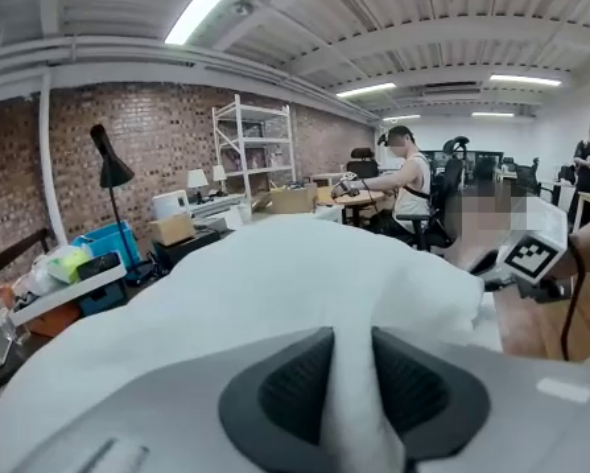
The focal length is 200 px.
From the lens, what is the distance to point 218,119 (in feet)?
8.798

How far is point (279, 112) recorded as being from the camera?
2.770 m

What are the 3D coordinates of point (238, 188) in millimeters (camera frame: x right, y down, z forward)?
(-903, -745, 3147)

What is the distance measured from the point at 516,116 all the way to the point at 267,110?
6.435m

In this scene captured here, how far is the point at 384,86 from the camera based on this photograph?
2.798 metres

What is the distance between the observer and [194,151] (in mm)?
2618

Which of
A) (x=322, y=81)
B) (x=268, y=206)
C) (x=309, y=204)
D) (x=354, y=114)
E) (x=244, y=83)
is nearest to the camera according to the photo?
(x=309, y=204)

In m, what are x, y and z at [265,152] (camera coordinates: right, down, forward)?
(-0.549, -1.467, 3.444)

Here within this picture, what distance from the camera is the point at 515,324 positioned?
0.844m

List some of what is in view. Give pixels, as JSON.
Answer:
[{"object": "pillow", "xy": [297, 280]}]

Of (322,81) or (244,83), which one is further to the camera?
(322,81)

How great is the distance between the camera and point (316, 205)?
1.228 metres

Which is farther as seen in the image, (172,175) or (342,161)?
(342,161)

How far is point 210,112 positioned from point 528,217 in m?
3.426

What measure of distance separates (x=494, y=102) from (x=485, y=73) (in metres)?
2.137

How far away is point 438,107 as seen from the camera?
3977 millimetres

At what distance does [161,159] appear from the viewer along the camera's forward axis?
7.663 feet

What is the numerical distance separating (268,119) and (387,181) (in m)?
2.761
